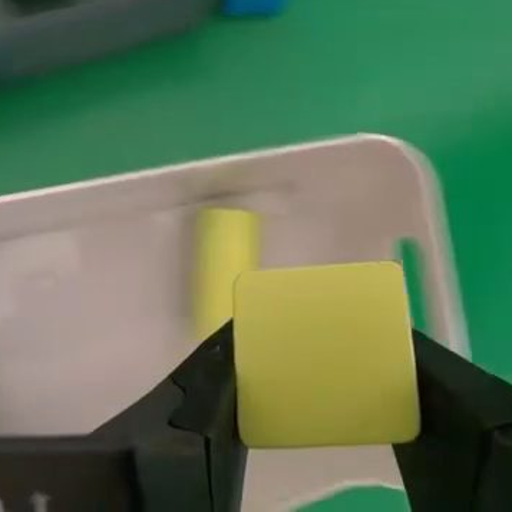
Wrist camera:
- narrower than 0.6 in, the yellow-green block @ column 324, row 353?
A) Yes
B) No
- B
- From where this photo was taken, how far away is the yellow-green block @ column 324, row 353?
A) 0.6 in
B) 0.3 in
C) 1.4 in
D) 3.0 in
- D
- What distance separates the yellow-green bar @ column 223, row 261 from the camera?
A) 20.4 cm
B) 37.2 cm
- A
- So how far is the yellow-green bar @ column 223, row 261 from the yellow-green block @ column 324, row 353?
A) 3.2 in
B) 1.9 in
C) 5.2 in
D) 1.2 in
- C
